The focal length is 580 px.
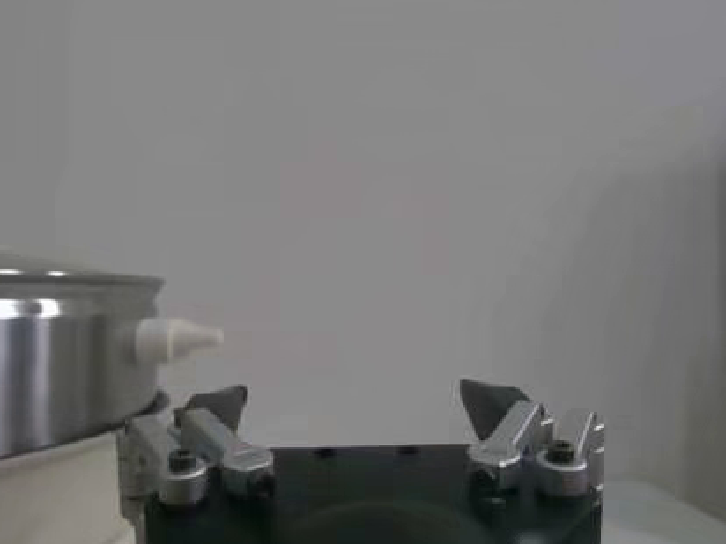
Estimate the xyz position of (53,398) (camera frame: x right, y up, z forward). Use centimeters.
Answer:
(-13.1, -5.4, 24.0)

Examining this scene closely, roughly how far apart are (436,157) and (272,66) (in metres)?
0.214

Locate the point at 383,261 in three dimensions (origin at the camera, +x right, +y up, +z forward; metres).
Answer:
(0.022, 0.012, 0.664)

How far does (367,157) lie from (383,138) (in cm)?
2.9

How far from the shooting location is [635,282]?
2.262ft

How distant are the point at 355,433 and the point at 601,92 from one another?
0.490 metres

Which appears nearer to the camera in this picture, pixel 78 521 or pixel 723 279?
pixel 78 521

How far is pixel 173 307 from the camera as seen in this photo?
2.108ft

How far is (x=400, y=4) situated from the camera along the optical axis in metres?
0.669

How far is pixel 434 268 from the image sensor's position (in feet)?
2.195

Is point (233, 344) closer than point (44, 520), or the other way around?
point (44, 520)

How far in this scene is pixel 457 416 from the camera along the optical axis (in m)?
0.667

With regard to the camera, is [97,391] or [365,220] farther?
[365,220]

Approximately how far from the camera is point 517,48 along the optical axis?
0.682m

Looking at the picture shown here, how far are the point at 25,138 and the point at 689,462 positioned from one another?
84.5 cm

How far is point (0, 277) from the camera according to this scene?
221 mm

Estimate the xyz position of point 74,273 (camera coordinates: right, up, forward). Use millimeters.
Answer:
(-128, -1, 251)

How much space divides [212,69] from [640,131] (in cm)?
50.4

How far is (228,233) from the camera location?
0.648 m

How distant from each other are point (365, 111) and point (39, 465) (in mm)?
522

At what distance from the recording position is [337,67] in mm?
662
